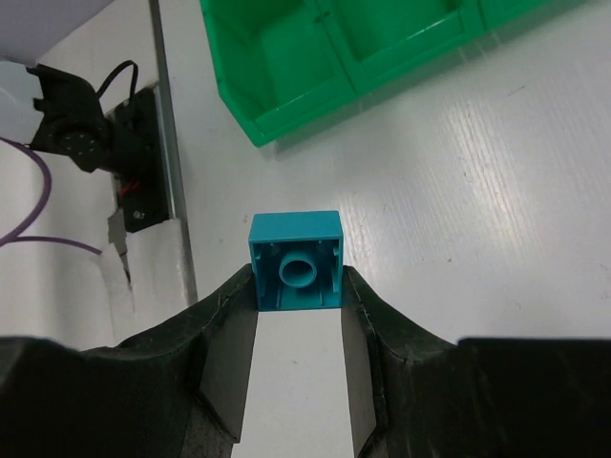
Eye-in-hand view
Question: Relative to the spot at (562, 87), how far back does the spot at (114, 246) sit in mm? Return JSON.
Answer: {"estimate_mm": 206}

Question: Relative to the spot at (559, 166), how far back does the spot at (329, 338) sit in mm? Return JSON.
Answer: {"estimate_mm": 59}

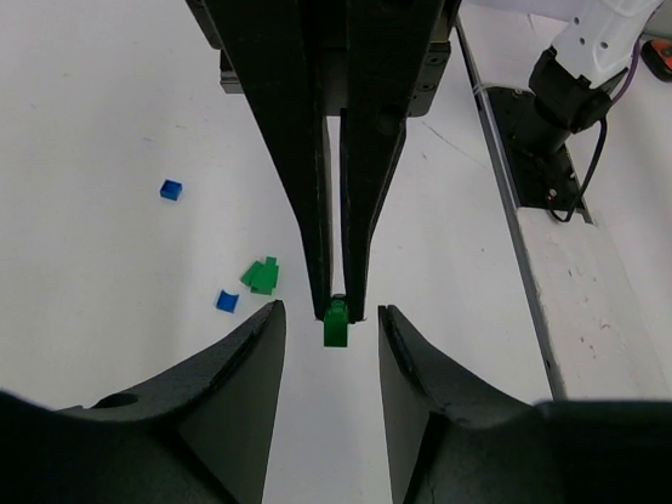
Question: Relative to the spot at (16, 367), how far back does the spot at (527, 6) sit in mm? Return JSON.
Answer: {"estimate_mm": 400}

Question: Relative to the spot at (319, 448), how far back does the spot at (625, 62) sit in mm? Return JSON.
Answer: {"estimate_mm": 74}

